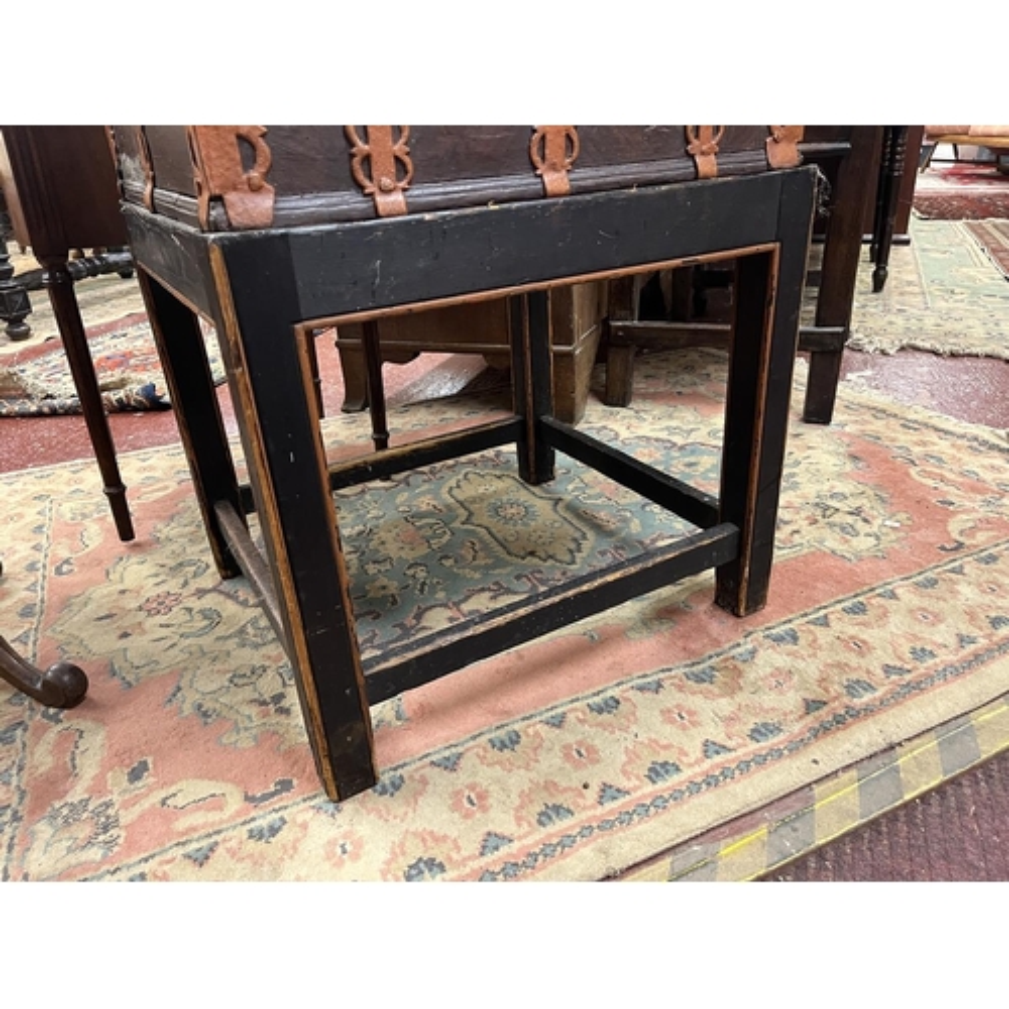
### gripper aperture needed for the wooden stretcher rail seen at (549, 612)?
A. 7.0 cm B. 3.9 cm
B

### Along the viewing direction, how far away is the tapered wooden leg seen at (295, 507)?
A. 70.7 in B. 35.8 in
B

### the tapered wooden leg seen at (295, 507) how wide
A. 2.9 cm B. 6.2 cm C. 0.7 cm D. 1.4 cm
B

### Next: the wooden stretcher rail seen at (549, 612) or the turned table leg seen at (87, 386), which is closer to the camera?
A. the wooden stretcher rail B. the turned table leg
A

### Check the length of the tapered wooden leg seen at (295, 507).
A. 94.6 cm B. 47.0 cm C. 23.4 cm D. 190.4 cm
B

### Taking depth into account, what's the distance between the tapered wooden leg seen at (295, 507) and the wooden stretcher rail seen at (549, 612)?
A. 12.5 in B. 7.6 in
A

